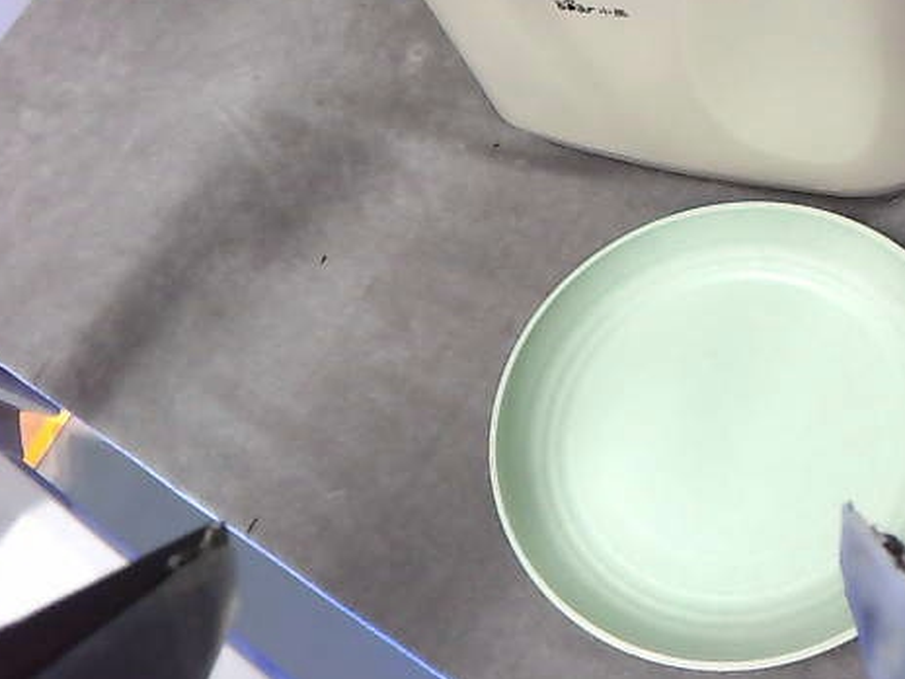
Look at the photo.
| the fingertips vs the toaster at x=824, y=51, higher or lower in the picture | Lower. |
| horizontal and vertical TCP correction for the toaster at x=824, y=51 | Right: 9.7 centimeters, up: 6.7 centimeters. |
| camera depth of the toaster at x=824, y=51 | 30.7 centimeters. |
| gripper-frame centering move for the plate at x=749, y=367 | Right: 9.0 centimeters, down: 6.3 centimeters. |
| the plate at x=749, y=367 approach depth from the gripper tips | 24.3 centimeters. |
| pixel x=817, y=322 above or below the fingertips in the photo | Above. |
